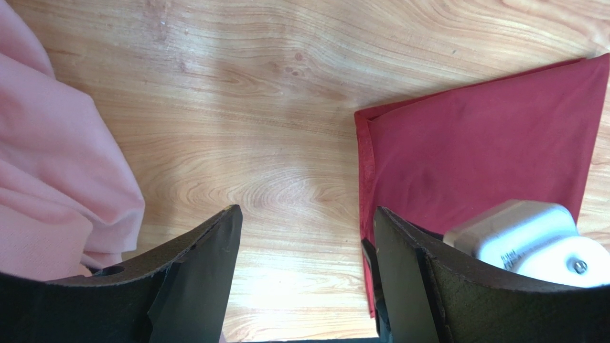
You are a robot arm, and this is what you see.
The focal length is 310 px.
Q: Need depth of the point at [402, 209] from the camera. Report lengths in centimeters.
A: About 29.0 centimeters
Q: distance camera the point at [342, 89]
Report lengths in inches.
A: About 9.2 inches
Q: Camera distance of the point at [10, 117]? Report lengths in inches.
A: About 6.6 inches
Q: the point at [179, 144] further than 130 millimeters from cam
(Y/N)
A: Y
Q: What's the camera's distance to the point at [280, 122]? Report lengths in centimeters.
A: About 23.4 centimeters
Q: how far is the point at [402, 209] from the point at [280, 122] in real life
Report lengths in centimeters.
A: About 14.4 centimeters
